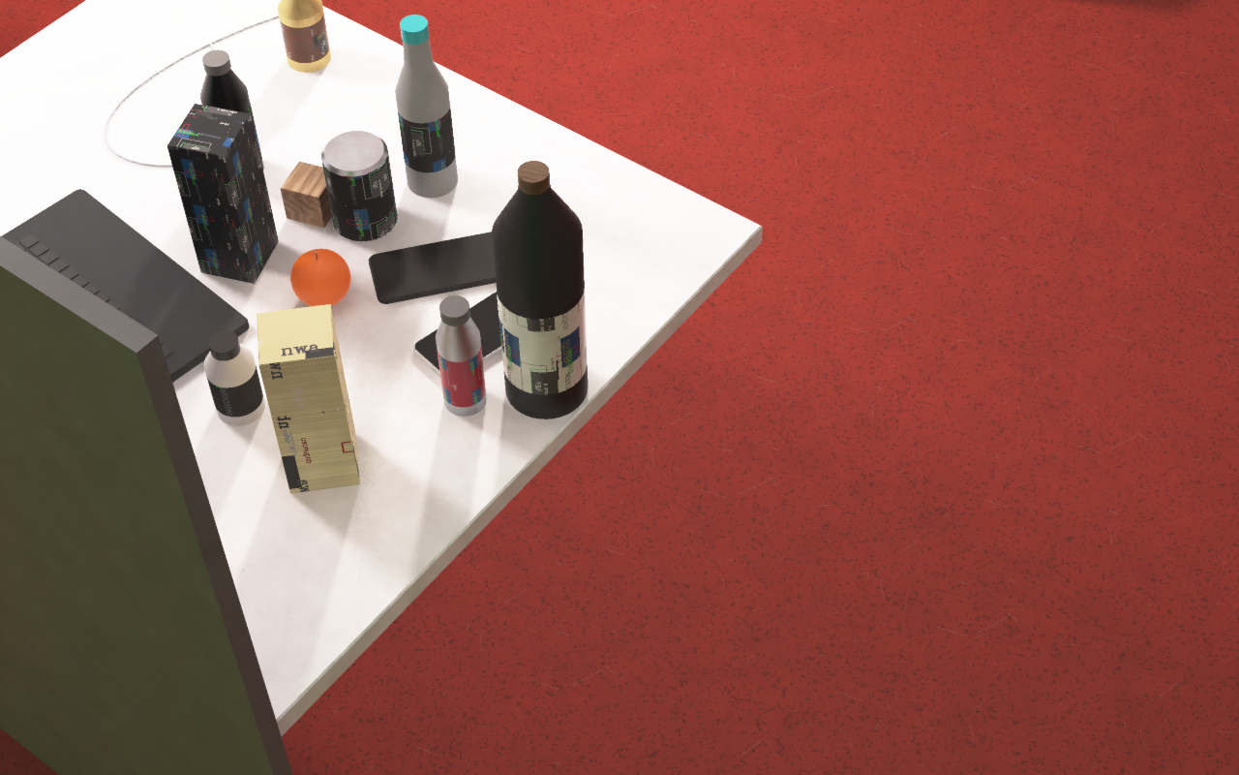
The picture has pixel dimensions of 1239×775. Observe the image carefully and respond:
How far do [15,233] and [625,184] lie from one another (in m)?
0.703

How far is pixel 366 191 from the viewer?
6.529 feet

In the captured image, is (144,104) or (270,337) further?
(144,104)

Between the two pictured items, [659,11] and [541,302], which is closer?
[541,302]

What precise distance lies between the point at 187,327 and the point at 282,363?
32.4 centimetres

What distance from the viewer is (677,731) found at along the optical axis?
2.322m

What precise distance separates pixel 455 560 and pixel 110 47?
0.820m

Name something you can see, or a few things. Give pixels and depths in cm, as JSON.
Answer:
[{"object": "block", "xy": [307, 196], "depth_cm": 203.5}, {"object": "bottle", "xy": [541, 297], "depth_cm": 174.0}]

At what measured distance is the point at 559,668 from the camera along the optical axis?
93.88 inches

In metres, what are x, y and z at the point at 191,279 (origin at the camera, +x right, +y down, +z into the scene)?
(-0.477, -0.120, 2.000)

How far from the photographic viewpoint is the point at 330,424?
1750 mm

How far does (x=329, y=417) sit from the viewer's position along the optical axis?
1741 millimetres

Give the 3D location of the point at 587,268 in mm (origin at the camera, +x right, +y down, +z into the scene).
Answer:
(-37, -134, 2022)

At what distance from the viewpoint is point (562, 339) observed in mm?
1794

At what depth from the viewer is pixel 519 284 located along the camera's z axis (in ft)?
5.677

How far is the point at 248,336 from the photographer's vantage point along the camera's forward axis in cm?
196.1

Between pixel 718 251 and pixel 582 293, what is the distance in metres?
0.305

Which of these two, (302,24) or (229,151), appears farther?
(302,24)
